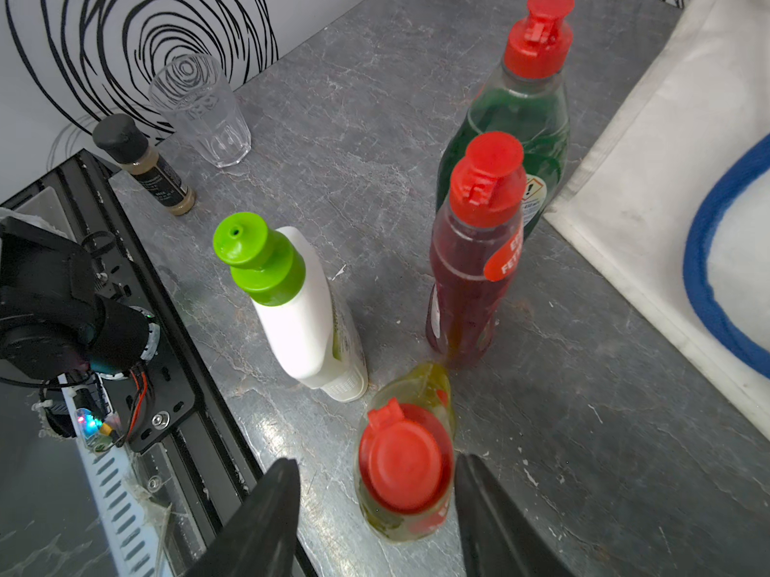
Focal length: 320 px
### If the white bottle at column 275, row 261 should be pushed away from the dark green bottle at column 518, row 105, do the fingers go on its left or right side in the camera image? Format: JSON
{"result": "right"}

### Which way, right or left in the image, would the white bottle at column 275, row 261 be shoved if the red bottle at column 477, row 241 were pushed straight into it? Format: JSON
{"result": "left"}

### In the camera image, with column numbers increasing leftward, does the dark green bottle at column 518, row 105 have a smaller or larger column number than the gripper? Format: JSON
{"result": "smaller"}

